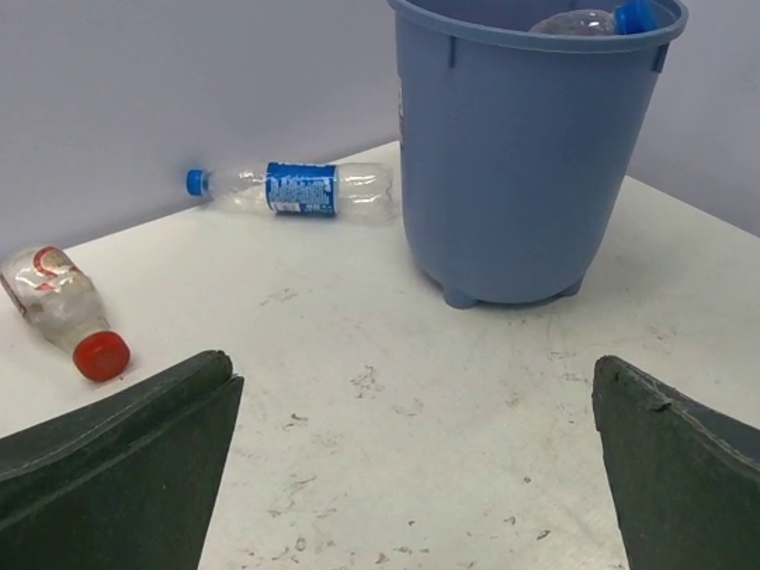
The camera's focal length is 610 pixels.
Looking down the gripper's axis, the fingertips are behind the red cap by 193 millimetres.
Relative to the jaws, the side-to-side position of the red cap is 267 millimetres to the left.
